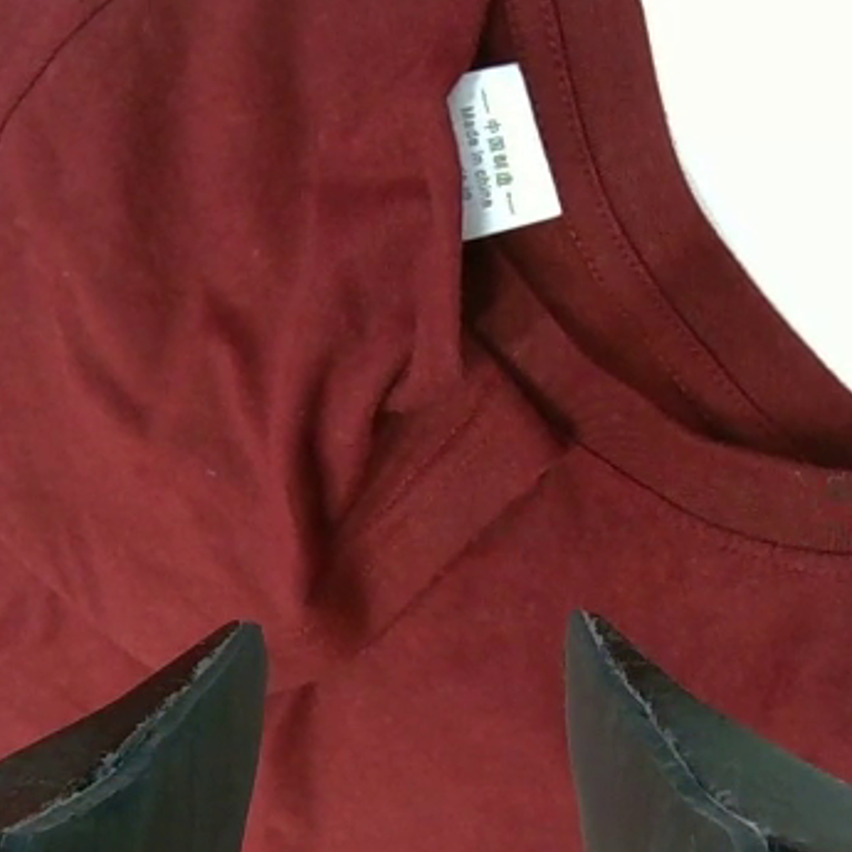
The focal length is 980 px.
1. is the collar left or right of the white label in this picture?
right
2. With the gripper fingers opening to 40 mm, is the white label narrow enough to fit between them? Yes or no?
yes
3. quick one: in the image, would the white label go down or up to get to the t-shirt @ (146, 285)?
down
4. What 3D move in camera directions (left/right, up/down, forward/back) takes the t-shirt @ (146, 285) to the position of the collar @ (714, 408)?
124 mm to the right; 31 mm down; 24 mm back
